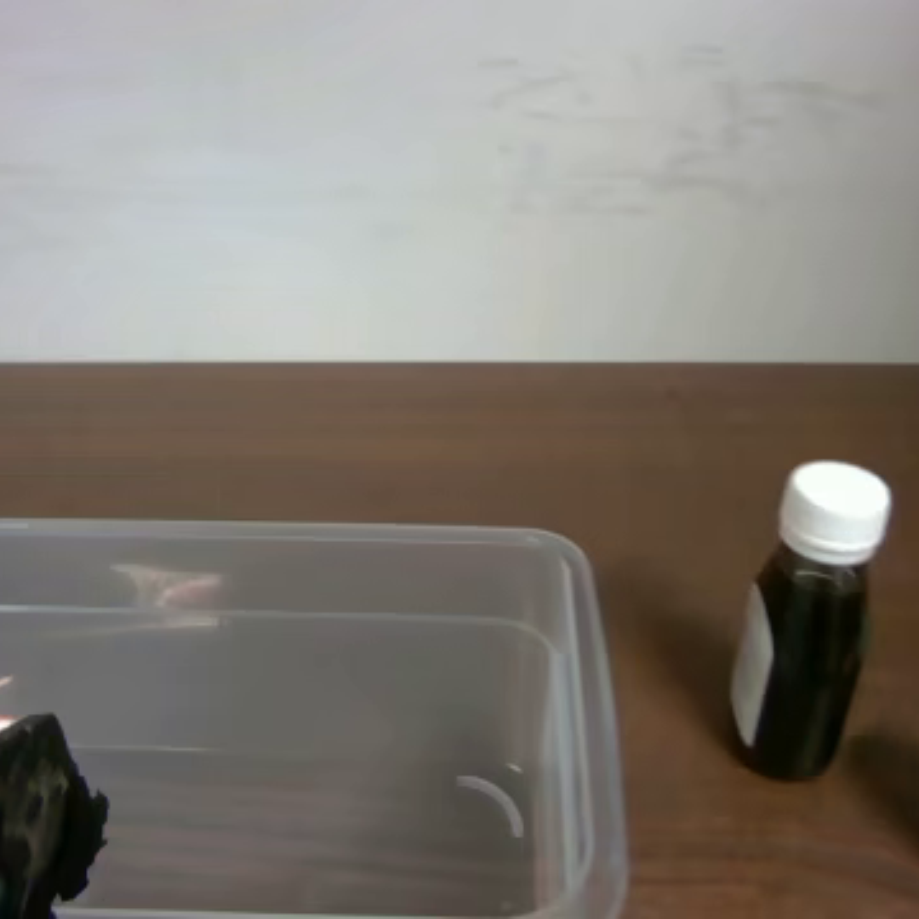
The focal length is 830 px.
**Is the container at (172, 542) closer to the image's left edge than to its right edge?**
Yes

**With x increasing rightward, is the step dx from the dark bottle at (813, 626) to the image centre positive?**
No

